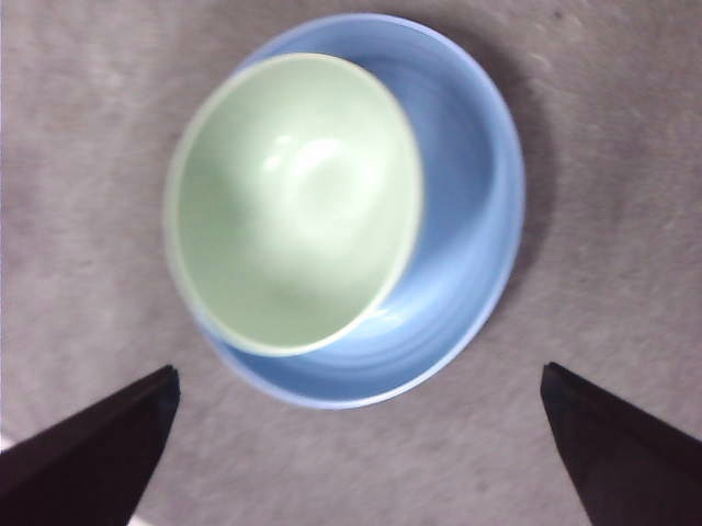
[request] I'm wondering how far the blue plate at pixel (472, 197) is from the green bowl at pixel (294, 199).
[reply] roughly 10 centimeters
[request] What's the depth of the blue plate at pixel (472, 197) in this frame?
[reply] Depth: 25 centimeters.
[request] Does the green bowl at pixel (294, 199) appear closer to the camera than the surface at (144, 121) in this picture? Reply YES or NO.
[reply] YES
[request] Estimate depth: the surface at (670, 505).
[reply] It's about 8 centimeters away.
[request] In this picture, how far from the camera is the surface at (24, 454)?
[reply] Somewhere near 8 centimeters.
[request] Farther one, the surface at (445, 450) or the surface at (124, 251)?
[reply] The farther one is the surface at (124, 251).
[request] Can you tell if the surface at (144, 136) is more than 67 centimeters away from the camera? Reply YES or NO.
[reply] NO
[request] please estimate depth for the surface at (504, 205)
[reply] It's roughly 23 centimeters from the lens.
